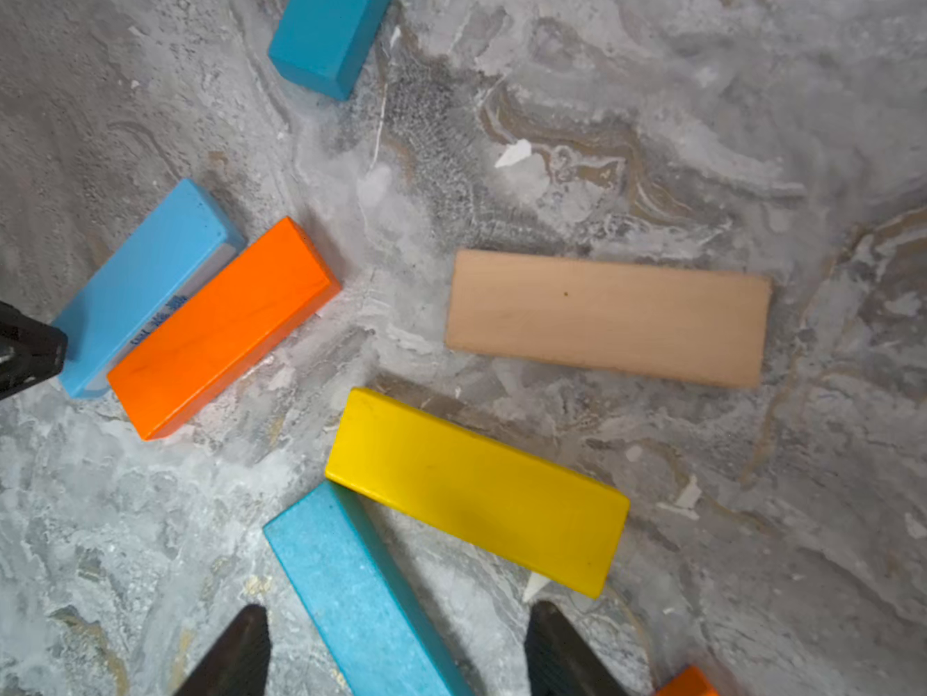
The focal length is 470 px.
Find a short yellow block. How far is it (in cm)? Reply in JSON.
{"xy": [492, 494], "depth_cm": 14.5}
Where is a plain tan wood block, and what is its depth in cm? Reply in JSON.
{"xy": [621, 317], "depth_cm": 14.0}
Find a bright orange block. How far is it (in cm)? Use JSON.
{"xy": [278, 282], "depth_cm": 16.3}
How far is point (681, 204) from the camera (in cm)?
15.2
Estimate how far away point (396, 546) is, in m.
0.164
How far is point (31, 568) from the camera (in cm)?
19.3
